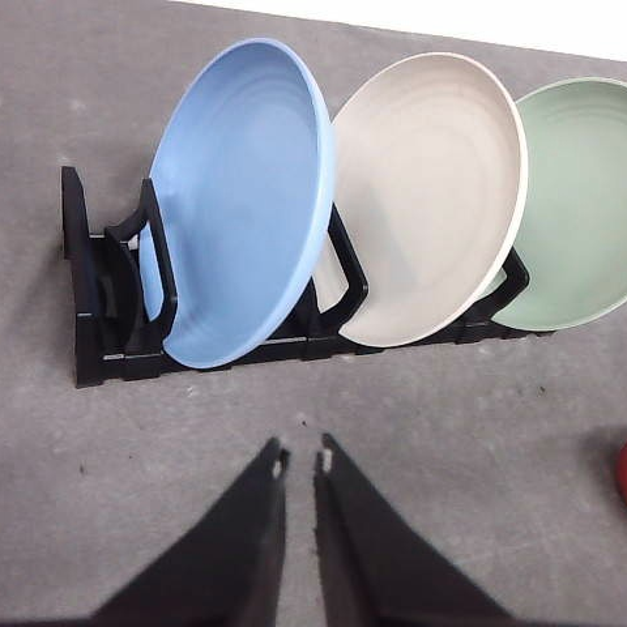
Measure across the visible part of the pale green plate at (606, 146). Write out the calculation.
Actual size ≈ 18.6 cm
Edge pixels: (584, 321), (612, 80)
Size in pixels = sqrt((612 - 584)^2 + (321 - 80)^2) = 243 px
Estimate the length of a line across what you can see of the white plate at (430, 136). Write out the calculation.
Actual size ≈ 19.0 cm
Edge pixels: (427, 54), (436, 329)
Size in pixels = sqrt((436 - 427)^2 + (329 - 54)^2) = 275 px
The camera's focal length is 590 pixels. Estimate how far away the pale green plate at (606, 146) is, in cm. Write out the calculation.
Depth = focal length * actual size / size in pixels = 590 * 18.6 / 243 = 45.2 cm
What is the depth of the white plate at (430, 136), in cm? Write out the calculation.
Depth = focal length * actual size / size in pixels = 590 * 19.0 / 275 = 40.8 cm
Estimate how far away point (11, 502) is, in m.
0.34
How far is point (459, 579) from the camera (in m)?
0.08
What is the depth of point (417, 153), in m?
0.43
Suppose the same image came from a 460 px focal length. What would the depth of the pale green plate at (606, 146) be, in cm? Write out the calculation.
Depth = focal length * actual size / size in pixels = 460 * 18.6 / 243 = 35.2 cm
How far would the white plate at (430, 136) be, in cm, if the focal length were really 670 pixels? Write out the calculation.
Depth = focal length * actual size / size in pixels = 670 * 19.0 / 275 = 46.3 cm
